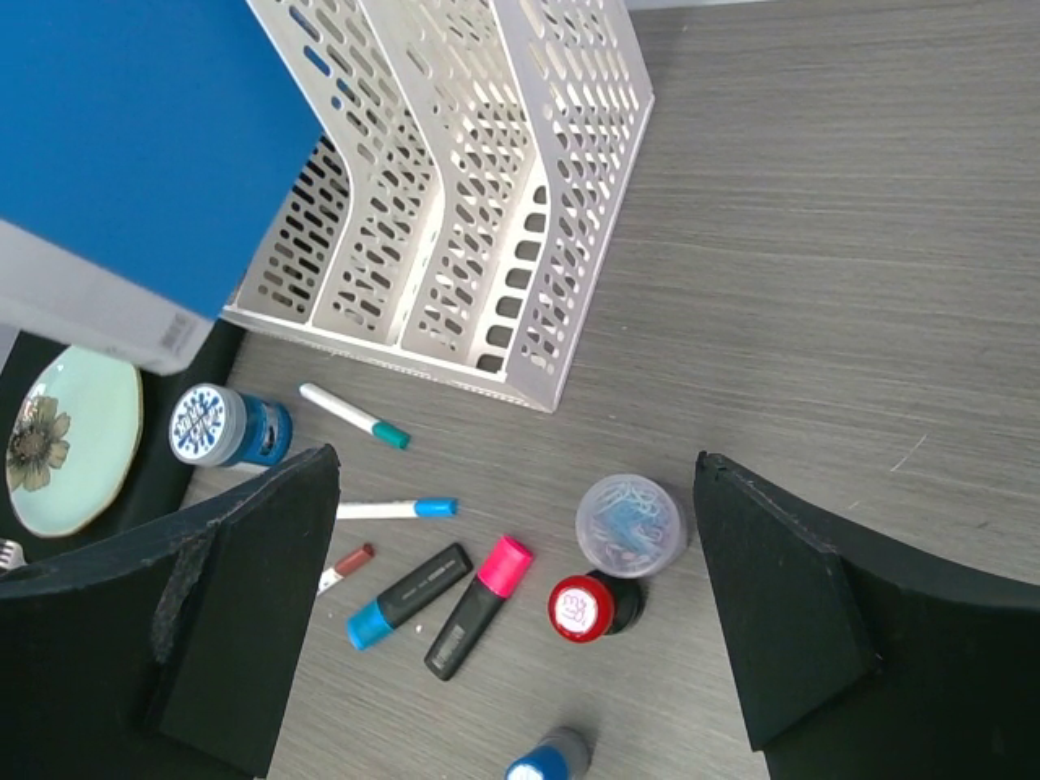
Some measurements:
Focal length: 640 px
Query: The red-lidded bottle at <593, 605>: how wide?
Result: 1.3 inches.
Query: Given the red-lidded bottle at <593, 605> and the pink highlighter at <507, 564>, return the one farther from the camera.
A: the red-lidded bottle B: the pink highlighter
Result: B: the pink highlighter
